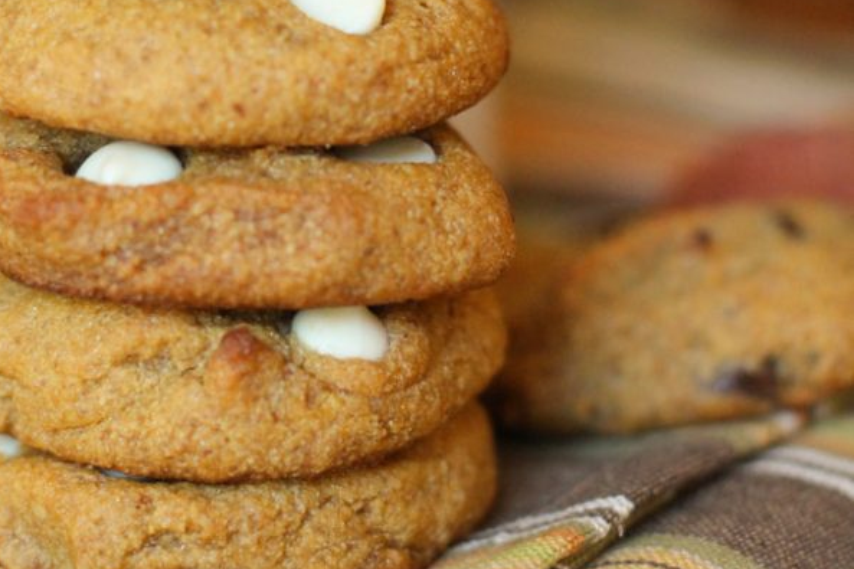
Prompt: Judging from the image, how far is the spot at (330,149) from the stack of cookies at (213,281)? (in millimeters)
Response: 25

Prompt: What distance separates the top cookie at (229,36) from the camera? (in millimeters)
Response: 296

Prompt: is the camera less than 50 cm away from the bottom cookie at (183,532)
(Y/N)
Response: Y

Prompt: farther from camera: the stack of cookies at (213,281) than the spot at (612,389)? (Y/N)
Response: N

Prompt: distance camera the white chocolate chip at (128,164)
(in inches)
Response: 11.8

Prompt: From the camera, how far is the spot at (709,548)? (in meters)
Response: 0.324

